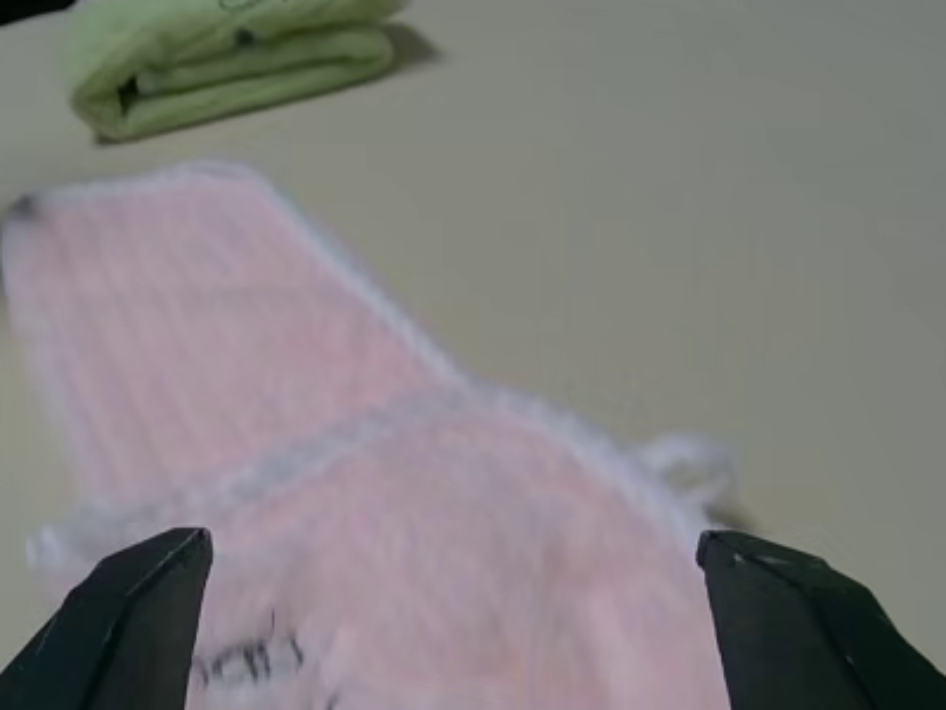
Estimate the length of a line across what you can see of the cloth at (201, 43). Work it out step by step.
Physical size: about 17.5 cm
Edges: (67, 68), (400, 8)
Size in the image = sqrt((400 - 67)^2 + (68 - 8)^2) = 338 px
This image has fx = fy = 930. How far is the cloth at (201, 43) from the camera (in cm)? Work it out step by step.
Depth = focal length * physical size / size in the image = 930 * 17.5 / 338 = 48.2 cm
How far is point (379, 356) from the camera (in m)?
0.288
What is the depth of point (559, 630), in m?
0.202
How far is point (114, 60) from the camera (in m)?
0.459
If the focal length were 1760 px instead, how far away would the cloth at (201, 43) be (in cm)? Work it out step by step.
Depth = focal length * physical size / size in the image = 1760 * 17.5 / 338 = 91.1 cm
